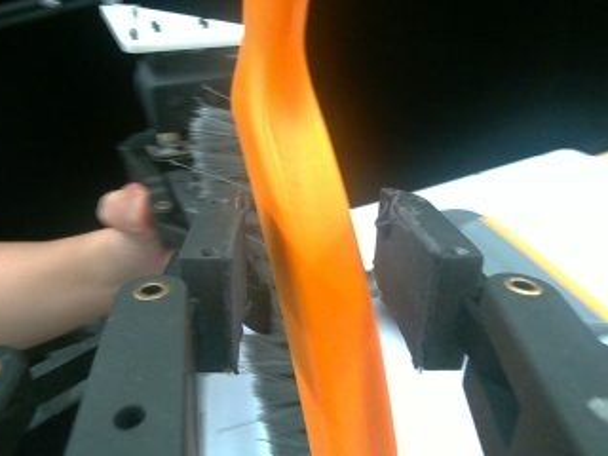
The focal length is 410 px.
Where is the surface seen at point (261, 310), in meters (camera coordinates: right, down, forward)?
(-0.014, 0.027, 0.135)

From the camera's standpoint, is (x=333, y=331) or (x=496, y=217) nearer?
(x=333, y=331)

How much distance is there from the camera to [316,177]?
0.282ft

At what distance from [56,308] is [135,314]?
0.312 metres

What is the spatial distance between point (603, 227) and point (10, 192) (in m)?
1.176

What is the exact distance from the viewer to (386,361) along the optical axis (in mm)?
317

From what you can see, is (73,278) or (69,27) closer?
(73,278)

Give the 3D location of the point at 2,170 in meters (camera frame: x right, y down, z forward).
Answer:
(-0.729, -0.140, 0.957)

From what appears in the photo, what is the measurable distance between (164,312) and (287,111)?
0.049m

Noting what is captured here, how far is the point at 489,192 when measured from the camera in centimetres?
49.7

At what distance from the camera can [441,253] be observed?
0.238 ft

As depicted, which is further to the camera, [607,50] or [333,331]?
[607,50]

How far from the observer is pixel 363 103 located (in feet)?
3.324

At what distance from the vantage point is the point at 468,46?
97.0 cm

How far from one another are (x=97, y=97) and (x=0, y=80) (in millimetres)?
200

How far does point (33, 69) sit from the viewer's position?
0.865m

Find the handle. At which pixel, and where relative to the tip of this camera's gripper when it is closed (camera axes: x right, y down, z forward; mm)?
(299, 208), offset (-4, -11, -24)

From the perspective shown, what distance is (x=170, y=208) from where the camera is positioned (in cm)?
17.5
